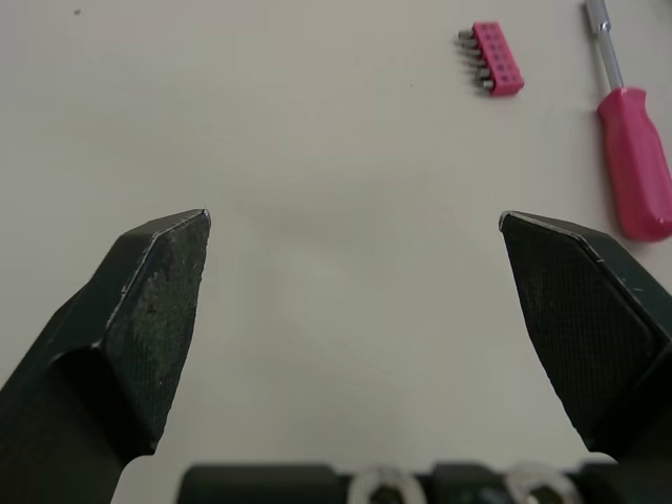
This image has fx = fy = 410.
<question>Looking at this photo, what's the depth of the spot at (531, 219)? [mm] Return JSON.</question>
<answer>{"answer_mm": 87}</answer>
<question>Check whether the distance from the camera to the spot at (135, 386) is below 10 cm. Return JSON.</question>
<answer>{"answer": true}</answer>
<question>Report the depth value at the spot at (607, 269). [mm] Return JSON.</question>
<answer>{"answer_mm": 63}</answer>
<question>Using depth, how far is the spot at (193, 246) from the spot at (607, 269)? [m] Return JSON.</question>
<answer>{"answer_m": 0.076}</answer>
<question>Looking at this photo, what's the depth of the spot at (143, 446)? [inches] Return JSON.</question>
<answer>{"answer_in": 2.5}</answer>
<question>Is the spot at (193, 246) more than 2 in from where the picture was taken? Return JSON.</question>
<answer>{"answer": true}</answer>
